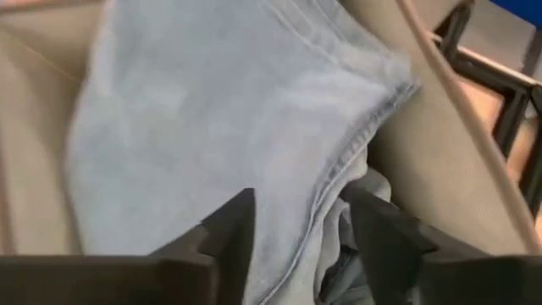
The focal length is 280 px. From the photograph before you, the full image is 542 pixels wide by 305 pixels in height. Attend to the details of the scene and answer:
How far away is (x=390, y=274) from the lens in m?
0.072

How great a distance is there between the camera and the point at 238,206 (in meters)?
0.086

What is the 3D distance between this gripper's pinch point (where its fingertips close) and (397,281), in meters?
0.047

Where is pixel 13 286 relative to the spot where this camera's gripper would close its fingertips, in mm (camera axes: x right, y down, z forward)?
(-44, -2, -74)

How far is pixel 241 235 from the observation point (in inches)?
3.15

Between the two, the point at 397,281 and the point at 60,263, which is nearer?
the point at 60,263

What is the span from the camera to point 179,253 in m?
0.058

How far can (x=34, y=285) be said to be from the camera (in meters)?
0.035

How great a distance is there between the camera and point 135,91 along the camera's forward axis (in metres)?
0.205

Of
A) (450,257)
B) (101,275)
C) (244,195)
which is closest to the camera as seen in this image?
(101,275)

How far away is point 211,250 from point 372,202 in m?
0.054

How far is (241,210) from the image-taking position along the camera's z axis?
0.082 metres

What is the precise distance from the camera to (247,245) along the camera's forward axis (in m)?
0.089

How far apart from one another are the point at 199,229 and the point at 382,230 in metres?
0.050

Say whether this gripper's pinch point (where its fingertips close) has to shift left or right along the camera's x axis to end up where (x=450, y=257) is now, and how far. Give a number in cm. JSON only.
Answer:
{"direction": "right", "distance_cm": 2.6}

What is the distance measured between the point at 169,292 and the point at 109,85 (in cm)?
21.3

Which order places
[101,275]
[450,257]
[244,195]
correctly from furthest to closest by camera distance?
[244,195] → [450,257] → [101,275]

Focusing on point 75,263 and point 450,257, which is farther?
point 450,257

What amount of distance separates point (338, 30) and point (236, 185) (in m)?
0.115

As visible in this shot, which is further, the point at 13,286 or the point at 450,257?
the point at 450,257

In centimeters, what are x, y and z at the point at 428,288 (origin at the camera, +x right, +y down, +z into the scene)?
(3.3, 2.8, 5.8)

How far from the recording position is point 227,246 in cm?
6.5

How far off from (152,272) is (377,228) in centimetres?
6.3

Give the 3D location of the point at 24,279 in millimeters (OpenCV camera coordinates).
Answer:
(-32, 16, 35)

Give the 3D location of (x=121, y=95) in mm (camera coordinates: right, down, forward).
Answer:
(-115, -45, 205)
